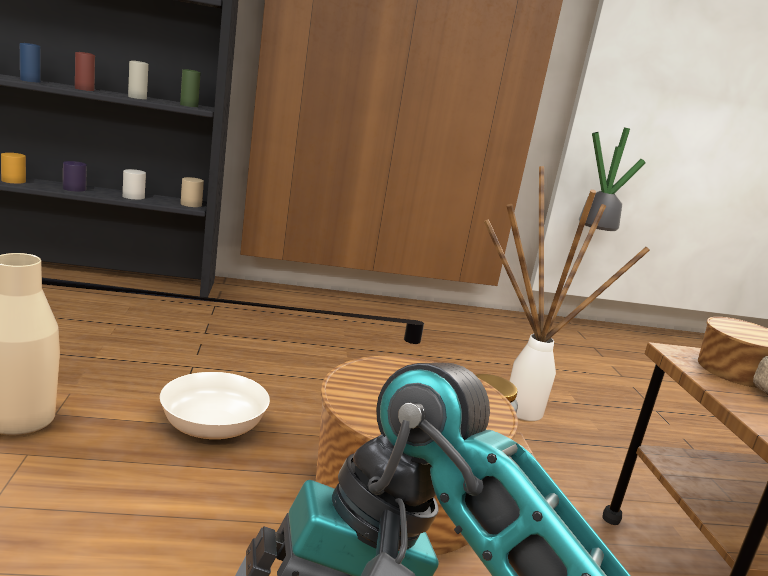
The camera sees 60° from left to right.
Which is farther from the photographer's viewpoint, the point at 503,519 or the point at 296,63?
the point at 296,63

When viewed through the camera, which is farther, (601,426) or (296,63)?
(296,63)

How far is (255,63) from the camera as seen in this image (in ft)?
13.55

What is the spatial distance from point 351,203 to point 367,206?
4.15 inches

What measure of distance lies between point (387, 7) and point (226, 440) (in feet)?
10.83

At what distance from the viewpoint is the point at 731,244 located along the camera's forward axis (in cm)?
463.6

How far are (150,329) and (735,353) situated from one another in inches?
110.63

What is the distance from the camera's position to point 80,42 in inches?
147.61

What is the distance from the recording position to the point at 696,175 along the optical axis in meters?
4.44

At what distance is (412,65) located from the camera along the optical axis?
13.120 ft

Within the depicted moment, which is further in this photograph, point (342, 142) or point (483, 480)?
point (342, 142)

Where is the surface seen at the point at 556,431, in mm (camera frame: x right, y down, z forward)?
(848, 705, 3240)

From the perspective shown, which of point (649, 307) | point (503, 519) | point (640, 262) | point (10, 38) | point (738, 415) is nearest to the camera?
point (503, 519)

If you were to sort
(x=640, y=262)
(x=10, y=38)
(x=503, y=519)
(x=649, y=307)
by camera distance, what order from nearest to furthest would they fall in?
1. (x=503, y=519)
2. (x=10, y=38)
3. (x=640, y=262)
4. (x=649, y=307)

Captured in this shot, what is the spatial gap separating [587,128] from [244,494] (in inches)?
148.78

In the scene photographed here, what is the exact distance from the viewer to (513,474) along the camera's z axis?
381mm

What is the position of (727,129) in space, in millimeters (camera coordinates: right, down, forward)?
(2268, -1046, 4352)

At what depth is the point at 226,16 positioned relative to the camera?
11.501 ft

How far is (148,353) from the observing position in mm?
3318

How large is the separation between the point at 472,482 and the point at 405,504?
0.05 meters

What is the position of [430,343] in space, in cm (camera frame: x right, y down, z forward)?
(28.5, 34.0, 404.1)

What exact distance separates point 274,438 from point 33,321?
463 millimetres

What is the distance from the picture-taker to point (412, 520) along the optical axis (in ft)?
1.34
